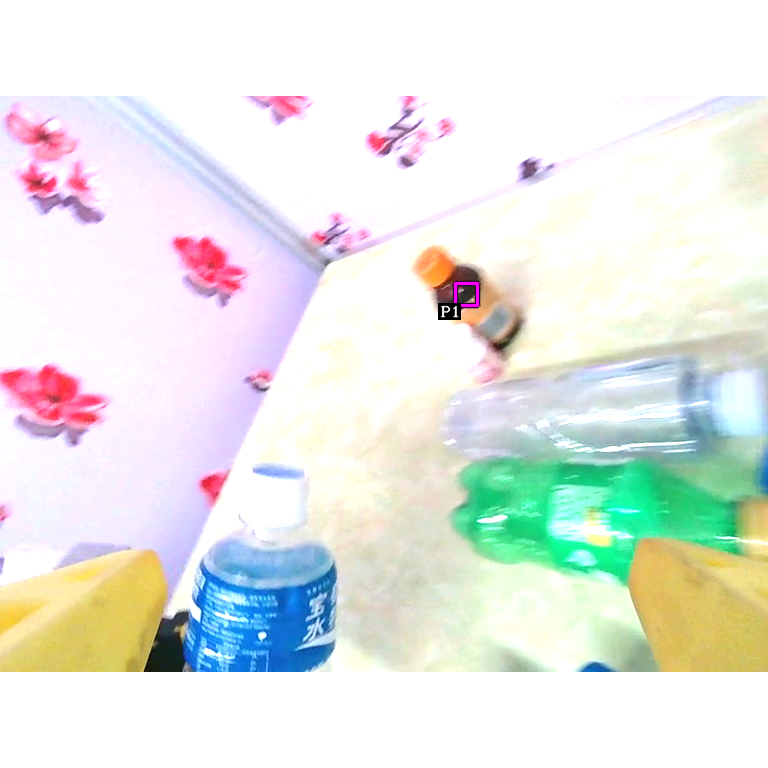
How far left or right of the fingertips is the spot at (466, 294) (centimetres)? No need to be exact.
right 6 cm

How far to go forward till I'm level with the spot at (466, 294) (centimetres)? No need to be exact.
28 cm

